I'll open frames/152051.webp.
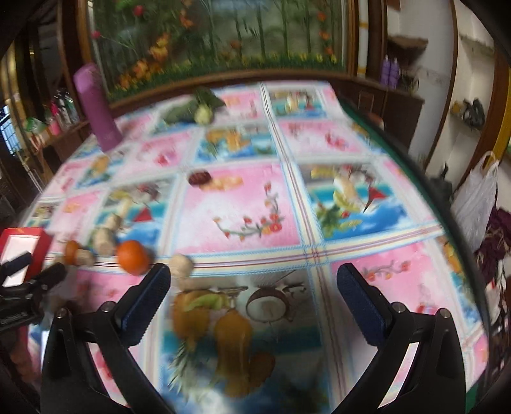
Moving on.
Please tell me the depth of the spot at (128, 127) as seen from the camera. ~44 cm
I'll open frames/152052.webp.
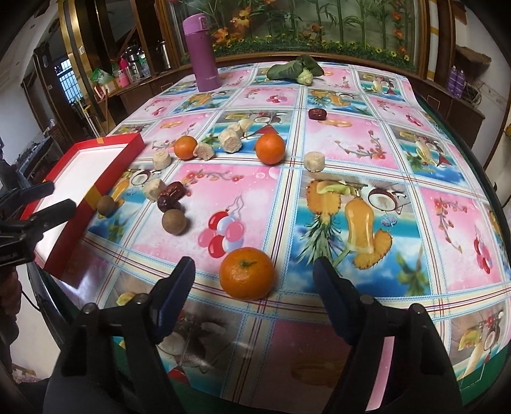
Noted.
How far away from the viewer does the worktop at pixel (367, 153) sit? ~21 cm
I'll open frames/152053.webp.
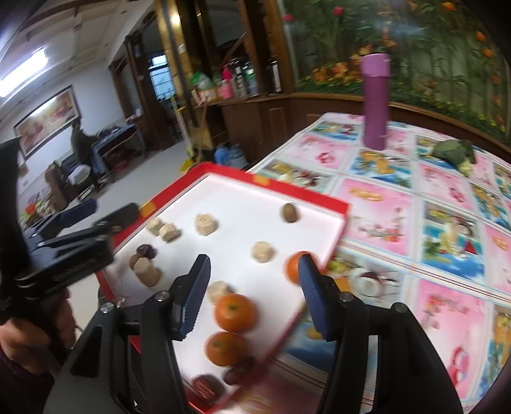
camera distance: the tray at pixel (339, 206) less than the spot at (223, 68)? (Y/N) Y
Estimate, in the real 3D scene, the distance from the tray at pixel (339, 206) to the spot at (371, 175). ~14 cm
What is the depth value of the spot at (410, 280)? ~15 cm
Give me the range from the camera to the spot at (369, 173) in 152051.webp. ~24 cm
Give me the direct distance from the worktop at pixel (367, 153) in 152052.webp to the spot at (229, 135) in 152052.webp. ~17 cm
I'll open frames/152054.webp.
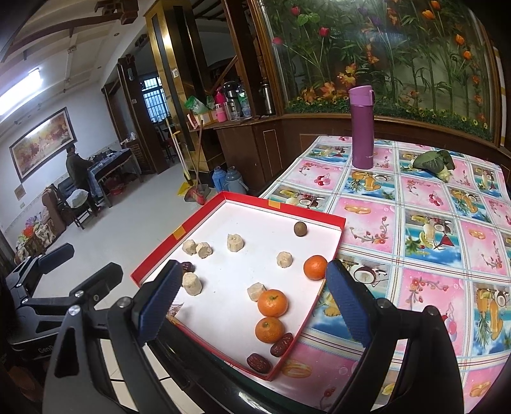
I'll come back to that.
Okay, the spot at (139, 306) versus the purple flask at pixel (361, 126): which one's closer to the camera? the spot at (139, 306)
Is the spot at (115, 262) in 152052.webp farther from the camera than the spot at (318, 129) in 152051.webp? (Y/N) N
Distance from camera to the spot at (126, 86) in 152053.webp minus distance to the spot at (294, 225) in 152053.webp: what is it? ~290 cm
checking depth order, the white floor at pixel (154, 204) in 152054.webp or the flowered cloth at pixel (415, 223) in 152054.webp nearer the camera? the flowered cloth
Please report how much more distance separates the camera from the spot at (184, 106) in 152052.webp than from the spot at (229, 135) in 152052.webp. ~17 cm
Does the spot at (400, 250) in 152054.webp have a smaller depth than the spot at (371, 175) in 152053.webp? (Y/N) Y
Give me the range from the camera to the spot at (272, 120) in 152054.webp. ~145 cm
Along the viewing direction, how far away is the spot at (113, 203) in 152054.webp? ~285 cm
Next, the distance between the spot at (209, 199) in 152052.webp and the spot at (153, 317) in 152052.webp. ~14 cm
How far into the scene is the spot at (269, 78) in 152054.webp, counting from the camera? ~128 cm
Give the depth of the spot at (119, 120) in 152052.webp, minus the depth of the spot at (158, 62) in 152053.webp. -206 cm
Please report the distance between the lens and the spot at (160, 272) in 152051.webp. ~9 cm
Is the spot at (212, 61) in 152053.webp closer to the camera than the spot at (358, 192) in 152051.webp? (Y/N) N
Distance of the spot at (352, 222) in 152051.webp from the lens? ~19 cm
